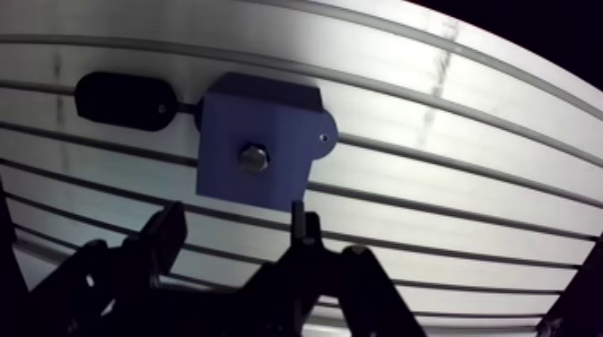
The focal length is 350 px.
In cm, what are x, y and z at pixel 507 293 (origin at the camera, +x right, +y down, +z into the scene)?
(27.8, 15.4, 37.6)

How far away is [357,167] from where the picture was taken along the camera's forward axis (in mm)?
298

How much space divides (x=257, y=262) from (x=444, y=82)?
0.255m

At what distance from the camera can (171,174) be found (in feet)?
1.006

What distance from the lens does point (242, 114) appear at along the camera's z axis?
0.679ft

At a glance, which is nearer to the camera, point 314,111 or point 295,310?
point 295,310

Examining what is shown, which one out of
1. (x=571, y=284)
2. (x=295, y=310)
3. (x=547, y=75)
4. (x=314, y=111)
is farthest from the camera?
(x=571, y=284)

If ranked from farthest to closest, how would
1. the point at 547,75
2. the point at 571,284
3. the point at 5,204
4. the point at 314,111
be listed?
1. the point at 571,284
2. the point at 5,204
3. the point at 547,75
4. the point at 314,111

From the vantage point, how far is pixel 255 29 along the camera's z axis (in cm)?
24.6

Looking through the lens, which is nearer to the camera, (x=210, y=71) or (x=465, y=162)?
(x=210, y=71)

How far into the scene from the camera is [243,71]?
0.263m

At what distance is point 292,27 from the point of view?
0.245 m

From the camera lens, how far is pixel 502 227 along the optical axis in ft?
1.071

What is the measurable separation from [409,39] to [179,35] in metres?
0.184

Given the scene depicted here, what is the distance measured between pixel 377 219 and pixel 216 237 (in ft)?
0.525

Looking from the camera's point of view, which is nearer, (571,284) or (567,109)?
(567,109)

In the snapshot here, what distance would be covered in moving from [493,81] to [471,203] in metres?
0.123

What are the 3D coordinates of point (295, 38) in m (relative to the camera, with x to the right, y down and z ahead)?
(-0.002, -0.107, 0.249)

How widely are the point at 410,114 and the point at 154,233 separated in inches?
8.70

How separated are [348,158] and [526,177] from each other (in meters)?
0.191

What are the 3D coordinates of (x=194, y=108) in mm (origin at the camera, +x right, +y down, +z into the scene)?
(-89, -60, 281)

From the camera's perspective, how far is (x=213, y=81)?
0.875ft

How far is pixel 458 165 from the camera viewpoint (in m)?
0.298
